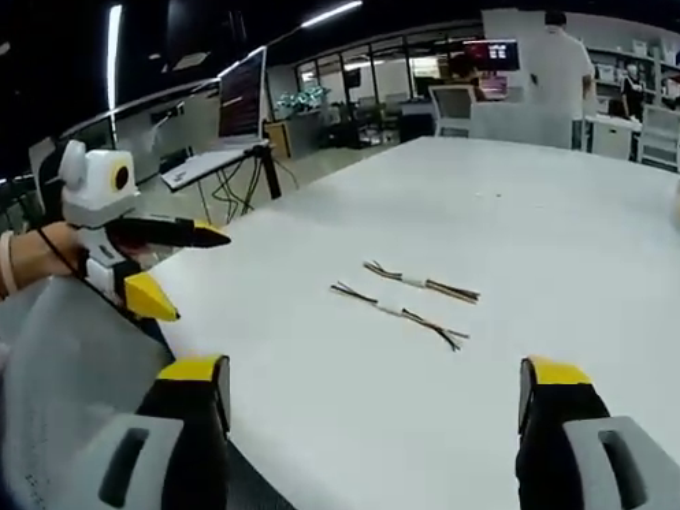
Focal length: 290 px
- Work out whether pixel (538, 229) or pixel (278, 445) is the more distant one. Tell me briefly.
- Probably pixel (538, 229).
- I'd like the distance from the camera to pixel (597, 201). (in centimeters) Tell me briefly.
- Approximately 41.1 cm.
- How far into the scene is pixel (240, 159), counting from the camera, in centimeters? Tell me briefly.
- Looks like 62.6 cm.
